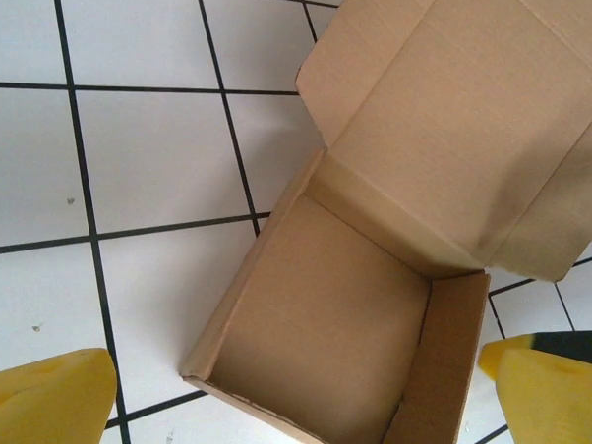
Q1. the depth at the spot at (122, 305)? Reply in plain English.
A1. The spot at (122, 305) is at a depth of 0.219 m.

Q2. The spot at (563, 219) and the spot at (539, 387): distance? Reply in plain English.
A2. The spot at (539, 387) lies at a distance from the spot at (563, 219) of about 0.227 m.

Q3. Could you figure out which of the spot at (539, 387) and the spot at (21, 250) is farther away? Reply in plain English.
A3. Given the spot at (539, 387) and the spot at (21, 250), the farther one from the lens is the spot at (21, 250).

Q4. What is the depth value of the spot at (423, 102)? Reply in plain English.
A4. Measured from the camera, the spot at (423, 102) is 0.231 m away.

